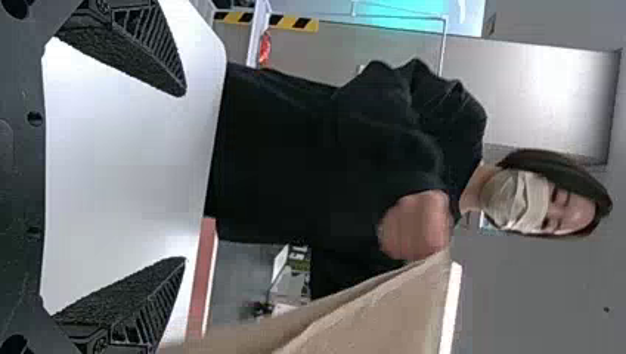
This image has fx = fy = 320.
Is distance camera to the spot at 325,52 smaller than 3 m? Yep.
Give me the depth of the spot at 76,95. 0.31 m.
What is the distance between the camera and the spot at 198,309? 2.87 m.
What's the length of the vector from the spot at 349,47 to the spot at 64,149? 2.06 m.
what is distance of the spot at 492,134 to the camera 2.02 m.
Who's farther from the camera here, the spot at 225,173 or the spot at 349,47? The spot at 349,47.
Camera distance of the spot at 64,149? 0.30 m.
